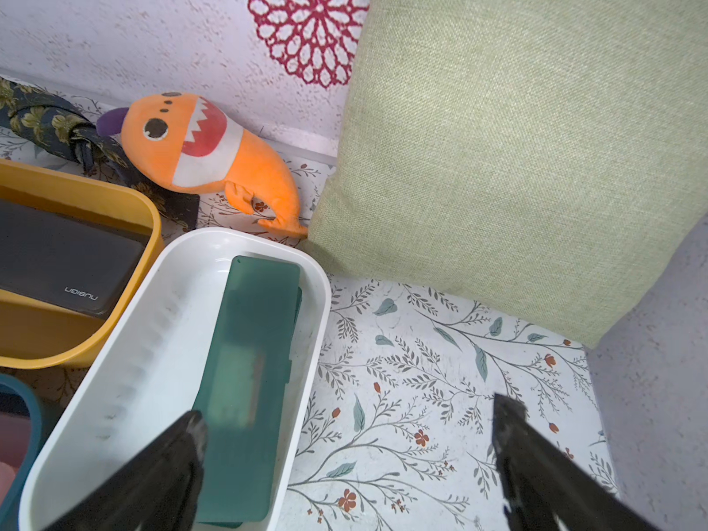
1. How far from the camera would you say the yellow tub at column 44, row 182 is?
I'd estimate 29.3 centimeters.
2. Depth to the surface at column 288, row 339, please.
About 27.7 centimeters.
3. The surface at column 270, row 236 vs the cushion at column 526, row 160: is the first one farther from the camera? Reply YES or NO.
YES
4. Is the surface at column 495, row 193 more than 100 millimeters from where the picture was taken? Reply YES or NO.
YES
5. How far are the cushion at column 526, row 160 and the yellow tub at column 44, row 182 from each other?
About 45.9 centimeters.
